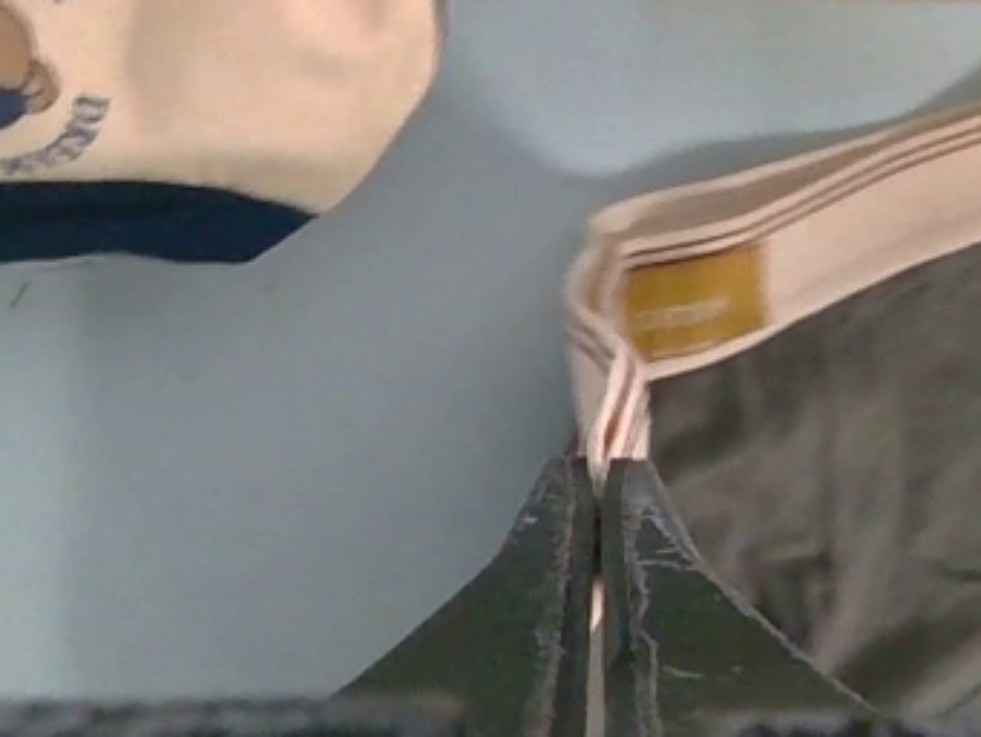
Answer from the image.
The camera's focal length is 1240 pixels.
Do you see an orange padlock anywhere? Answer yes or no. no
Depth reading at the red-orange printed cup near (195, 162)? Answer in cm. not in view
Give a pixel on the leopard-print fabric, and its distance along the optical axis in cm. no leopard-print fabric in this image
how wide is the small brown label, more than 4cm? Answer yes or no. no
Give a pixel on any dark fabric, and its distance along the optical axis in cm. (881, 456), 34.7cm
